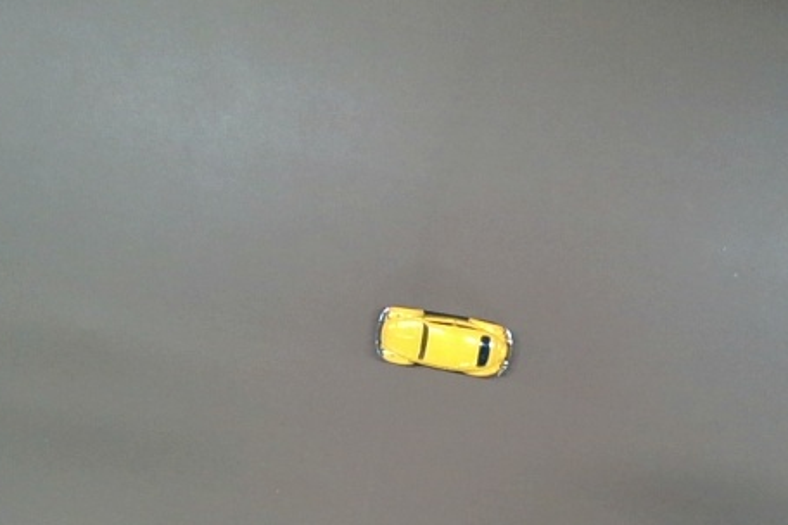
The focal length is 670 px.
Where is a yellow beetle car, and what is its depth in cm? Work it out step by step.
Position in the image: (412, 337)
Edges: (378, 332), (511, 352)
Apparent span = sqrt((511 - 378)**2 + (352 - 332)**2) = 134 px
Actual span ~ 11.1 cm
Depth = focal length * actual span / apparent span = 670 * 11.1 / 134 = 55.5 cm
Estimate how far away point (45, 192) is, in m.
0.573
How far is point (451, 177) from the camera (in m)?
0.556
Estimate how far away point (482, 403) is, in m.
0.582
